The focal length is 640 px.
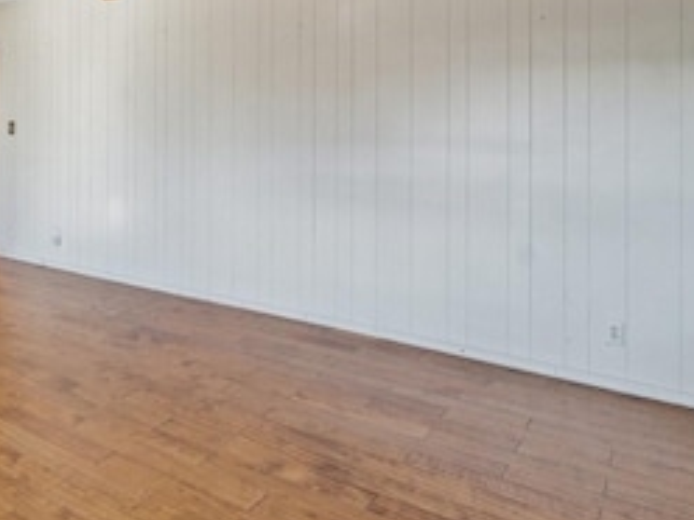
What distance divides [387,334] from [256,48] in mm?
2108

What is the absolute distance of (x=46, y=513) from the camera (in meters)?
2.27

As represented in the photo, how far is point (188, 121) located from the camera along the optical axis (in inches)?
190

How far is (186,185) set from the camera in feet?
16.2

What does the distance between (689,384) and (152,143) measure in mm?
3601

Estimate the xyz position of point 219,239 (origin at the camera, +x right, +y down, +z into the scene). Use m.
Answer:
(-1.00, -0.17, 4.92)

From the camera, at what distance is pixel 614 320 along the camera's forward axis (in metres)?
3.97

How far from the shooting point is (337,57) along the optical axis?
4.23 m

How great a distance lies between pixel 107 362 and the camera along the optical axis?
3633mm

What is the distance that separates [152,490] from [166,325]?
1.97 m

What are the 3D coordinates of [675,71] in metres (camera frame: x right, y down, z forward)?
(1.52, -0.98, 3.63)

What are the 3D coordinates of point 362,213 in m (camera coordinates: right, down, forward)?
(0.05, -0.33, 4.40)

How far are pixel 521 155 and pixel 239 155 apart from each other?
1.86 m

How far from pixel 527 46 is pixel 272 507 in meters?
2.74

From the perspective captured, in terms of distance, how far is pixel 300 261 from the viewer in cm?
467

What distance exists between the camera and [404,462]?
9.85 feet

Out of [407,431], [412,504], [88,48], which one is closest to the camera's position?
[412,504]

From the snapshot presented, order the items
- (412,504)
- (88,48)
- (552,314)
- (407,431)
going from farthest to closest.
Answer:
1. (88,48)
2. (552,314)
3. (407,431)
4. (412,504)

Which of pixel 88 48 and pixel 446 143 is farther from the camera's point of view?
pixel 88 48

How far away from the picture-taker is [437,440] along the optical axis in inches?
127

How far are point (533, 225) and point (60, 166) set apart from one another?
393cm

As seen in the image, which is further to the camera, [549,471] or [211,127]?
[211,127]

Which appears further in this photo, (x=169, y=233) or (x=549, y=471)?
(x=169, y=233)
